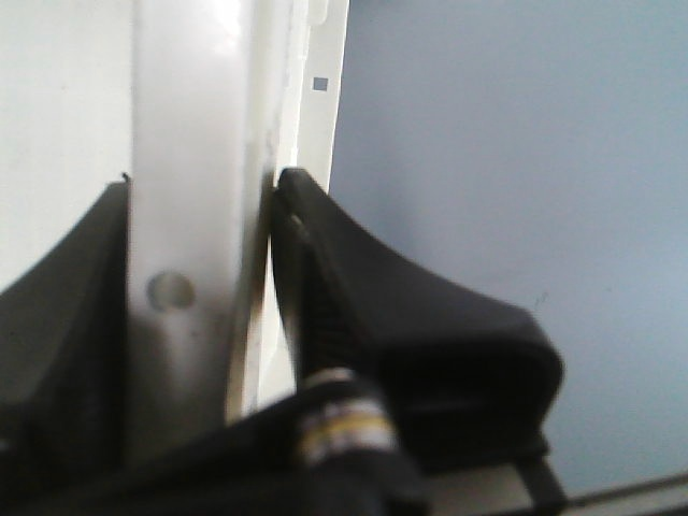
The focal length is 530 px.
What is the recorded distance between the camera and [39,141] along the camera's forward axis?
0.322m

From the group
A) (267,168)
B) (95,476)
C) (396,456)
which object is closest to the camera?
(396,456)

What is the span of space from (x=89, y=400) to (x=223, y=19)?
2.22 inches

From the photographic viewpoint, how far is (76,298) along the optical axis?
0.076 m

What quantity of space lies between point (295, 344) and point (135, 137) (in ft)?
0.157

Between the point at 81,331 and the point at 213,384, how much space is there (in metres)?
0.026

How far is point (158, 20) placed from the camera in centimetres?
7.7

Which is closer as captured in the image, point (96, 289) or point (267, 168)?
point (96, 289)

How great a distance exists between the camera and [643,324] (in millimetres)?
984

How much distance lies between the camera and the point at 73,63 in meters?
0.319

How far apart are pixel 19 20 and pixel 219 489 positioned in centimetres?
32.6

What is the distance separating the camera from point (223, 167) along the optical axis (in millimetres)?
83

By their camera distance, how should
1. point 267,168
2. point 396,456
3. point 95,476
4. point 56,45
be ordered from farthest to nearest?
1. point 56,45
2. point 267,168
3. point 95,476
4. point 396,456

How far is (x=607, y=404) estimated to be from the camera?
101.8 centimetres

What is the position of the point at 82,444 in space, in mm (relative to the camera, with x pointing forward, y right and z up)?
(70, -34, -26)

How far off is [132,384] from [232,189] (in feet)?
0.118

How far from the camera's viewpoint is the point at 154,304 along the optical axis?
8.5 centimetres

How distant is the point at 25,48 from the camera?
0.299 metres

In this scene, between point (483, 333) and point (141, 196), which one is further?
point (141, 196)

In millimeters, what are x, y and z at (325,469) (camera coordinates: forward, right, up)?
(51, -2, -22)

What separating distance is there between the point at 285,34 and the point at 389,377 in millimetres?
82

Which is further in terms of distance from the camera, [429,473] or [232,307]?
[232,307]

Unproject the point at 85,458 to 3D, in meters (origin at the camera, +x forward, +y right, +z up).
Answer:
(0.071, -0.034, -0.029)
